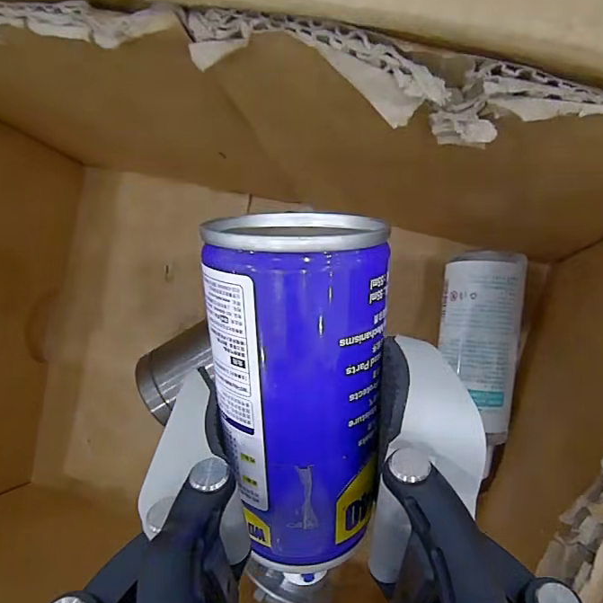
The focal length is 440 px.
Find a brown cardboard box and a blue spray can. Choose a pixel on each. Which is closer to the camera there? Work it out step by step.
Brown cardboard box: at (13, 165), depth ~ 21.6 cm
Blue spray can: at (292, 287), depth ~ 8.5 cm
Comparison: 8.5 < 21.6
Answer: blue spray can
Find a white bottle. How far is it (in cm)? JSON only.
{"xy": [483, 287], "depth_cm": 20.5}
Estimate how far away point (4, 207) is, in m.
0.22
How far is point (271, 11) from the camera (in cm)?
9.4
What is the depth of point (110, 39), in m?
0.11
